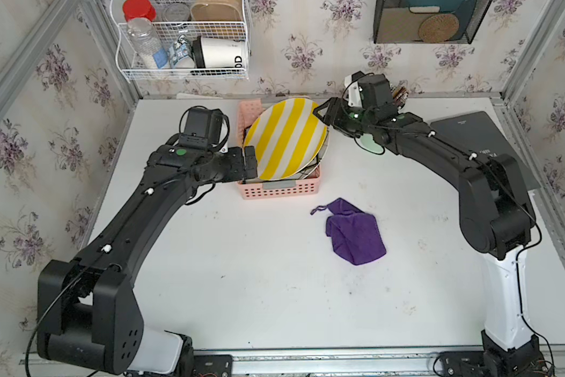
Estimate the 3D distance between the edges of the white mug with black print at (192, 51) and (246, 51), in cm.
12.7
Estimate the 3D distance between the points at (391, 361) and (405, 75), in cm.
78.6
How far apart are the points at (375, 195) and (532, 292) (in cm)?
42.8
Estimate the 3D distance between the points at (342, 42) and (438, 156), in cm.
59.4
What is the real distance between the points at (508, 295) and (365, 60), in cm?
75.8
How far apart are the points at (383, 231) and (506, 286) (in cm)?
35.6
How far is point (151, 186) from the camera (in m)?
0.541
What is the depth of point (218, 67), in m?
0.963
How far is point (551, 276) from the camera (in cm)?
88.7
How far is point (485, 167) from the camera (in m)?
0.574
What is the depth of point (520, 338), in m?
0.633
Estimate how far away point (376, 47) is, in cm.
115.6
